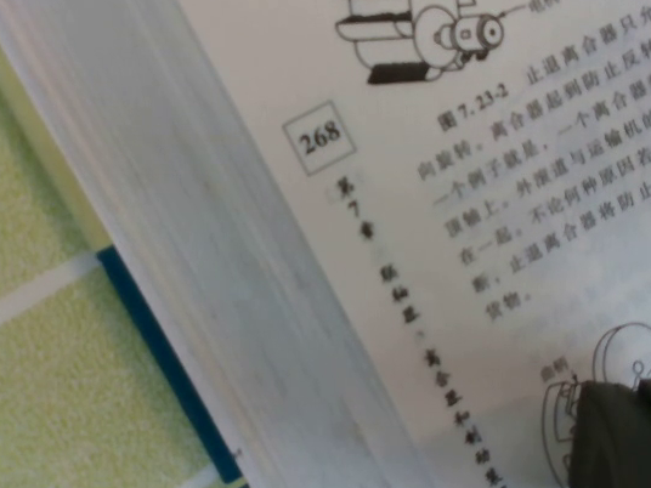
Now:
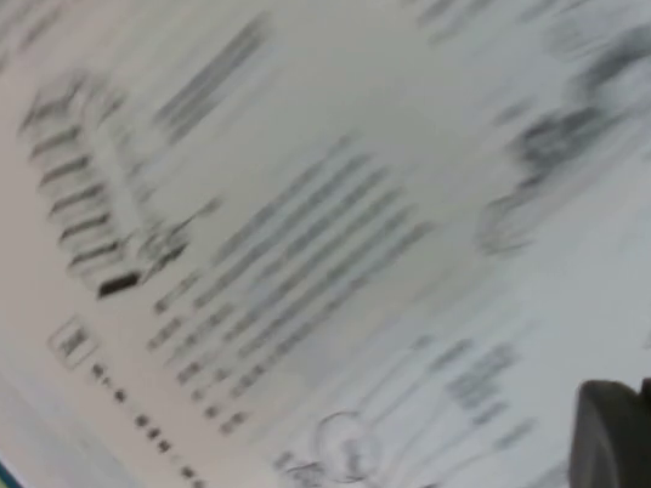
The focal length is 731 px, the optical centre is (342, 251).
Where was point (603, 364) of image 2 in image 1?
out of view
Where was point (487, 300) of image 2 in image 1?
out of view
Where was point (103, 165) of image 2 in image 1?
out of view
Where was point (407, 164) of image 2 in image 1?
out of view
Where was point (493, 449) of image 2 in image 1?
out of view
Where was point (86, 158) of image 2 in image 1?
out of view
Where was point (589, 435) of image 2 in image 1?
on the gripper
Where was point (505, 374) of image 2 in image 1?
out of view
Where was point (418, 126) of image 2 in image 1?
out of view
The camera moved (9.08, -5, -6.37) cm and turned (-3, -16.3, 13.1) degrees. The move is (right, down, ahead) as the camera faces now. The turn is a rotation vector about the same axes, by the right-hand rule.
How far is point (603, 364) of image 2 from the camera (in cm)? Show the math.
In image 1: out of view, so can't triangulate
Estimated depth ≈ 16.9 cm
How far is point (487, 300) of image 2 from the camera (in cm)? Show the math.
In image 1: out of view, so can't triangulate
Estimated depth ≈ 17.1 cm
